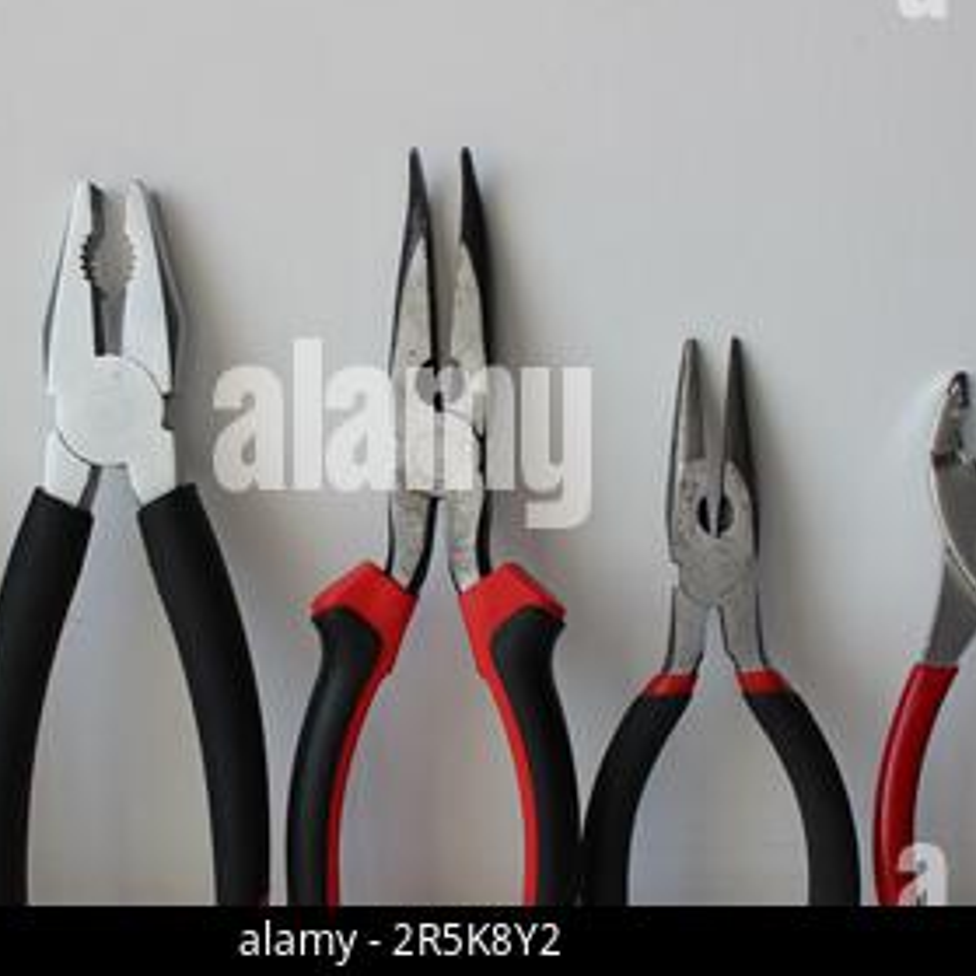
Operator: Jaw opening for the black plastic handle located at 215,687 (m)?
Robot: Around 0.014 metres
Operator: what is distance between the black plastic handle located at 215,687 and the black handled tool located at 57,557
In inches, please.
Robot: Around 1.8 inches
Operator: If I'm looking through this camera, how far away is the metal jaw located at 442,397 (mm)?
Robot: Around 540 millimetres
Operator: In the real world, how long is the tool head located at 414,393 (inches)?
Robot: Around 3.9 inches
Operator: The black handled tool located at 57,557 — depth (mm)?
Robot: Around 526 millimetres
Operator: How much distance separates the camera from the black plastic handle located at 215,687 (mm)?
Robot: Around 522 millimetres
